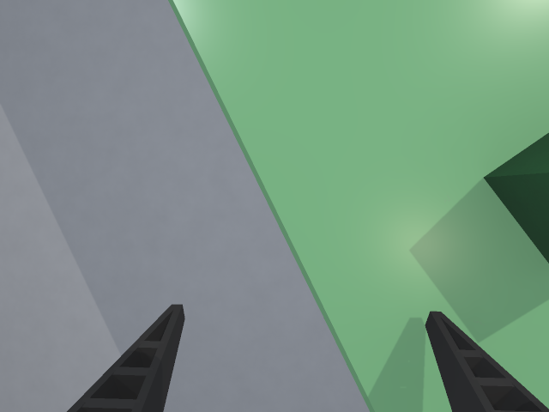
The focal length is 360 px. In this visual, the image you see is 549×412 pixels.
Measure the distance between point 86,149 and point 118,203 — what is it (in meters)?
0.181

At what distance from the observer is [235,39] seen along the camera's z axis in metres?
0.132

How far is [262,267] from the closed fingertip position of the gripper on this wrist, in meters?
0.858

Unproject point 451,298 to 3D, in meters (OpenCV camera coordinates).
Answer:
(0.062, 0.032, 0.126)

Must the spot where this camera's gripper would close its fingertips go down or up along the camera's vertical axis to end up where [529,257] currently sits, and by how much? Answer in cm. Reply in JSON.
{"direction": "up", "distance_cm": 1.9}

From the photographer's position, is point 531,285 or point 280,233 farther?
point 280,233

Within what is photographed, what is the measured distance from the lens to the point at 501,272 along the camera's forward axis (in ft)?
0.404

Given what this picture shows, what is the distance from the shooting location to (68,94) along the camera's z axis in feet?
3.348

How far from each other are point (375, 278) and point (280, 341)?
90.9cm

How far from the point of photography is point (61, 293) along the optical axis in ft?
3.451

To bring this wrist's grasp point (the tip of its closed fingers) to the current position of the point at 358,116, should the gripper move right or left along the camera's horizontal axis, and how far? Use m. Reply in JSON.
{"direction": "right", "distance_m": 0.019}

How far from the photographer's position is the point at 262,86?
0.430 feet

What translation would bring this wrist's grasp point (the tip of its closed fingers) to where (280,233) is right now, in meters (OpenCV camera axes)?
(0.007, 0.037, 0.836)

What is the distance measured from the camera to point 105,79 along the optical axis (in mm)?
1003

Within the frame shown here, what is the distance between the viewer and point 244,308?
98.1cm

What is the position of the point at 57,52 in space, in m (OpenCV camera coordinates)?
(-0.617, -0.435, 1.019)

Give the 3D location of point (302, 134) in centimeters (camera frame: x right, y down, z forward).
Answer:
(1.0, -2.6, 13.0)

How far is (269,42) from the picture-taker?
0.426 ft

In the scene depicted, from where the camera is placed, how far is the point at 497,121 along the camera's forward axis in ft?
0.397

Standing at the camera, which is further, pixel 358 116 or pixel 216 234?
pixel 216 234

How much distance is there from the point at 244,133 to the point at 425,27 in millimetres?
72

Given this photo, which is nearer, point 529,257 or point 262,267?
point 529,257

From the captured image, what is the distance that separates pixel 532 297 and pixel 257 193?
852mm

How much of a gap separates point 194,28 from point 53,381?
1.271 m

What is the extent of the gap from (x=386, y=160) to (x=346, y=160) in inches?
0.55
